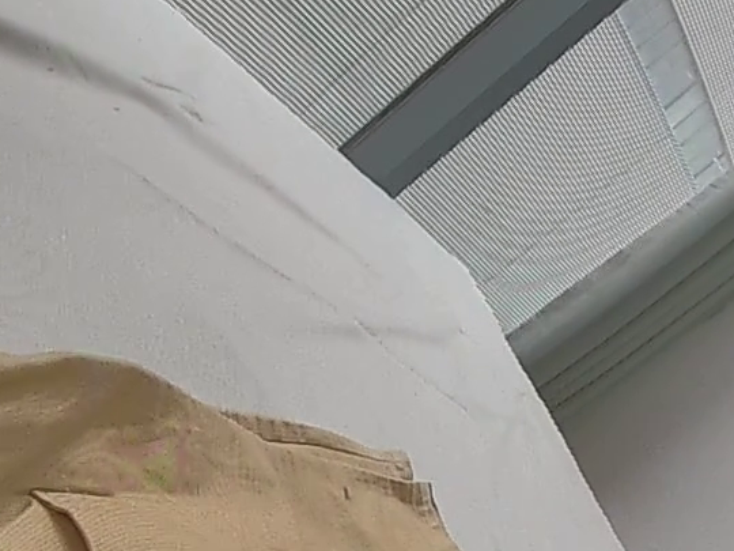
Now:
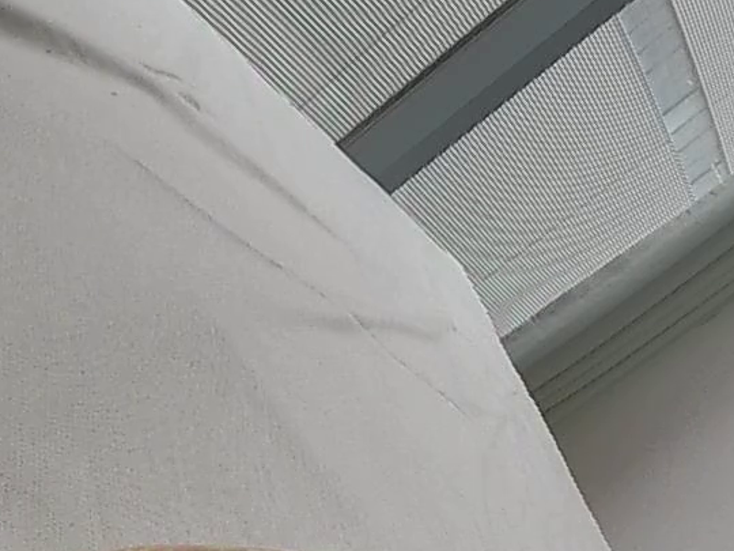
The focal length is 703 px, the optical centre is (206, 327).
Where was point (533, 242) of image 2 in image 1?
[537, 242]
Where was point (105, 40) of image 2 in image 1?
[106, 55]
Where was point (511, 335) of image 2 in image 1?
[516, 332]
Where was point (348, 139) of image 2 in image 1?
[350, 145]
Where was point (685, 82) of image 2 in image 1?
[685, 76]
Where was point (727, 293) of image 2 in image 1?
[733, 286]
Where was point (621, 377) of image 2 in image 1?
[628, 373]
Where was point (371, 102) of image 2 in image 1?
[372, 107]
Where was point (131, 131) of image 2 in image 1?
[134, 146]
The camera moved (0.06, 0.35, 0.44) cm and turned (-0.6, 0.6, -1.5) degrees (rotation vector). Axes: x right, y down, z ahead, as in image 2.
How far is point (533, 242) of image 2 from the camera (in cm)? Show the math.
In image 1: (537, 242)
Lens distortion: too large to triangulate
Depth ≈ 164.8 cm
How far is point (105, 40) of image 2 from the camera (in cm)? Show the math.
In image 1: (106, 55)
Lens distortion: too large to triangulate
Depth ≈ 58.1 cm
